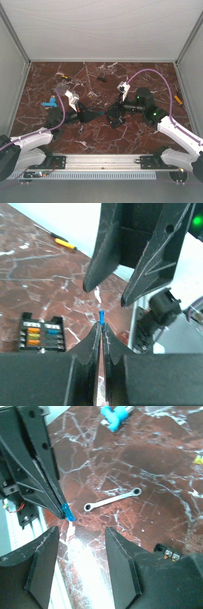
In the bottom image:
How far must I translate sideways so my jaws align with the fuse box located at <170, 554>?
Something like 158 millimetres right.

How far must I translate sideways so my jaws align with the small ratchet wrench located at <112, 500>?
Something like 74 millimetres right.

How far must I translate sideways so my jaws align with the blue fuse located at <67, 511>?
Something like 10 millimetres left.

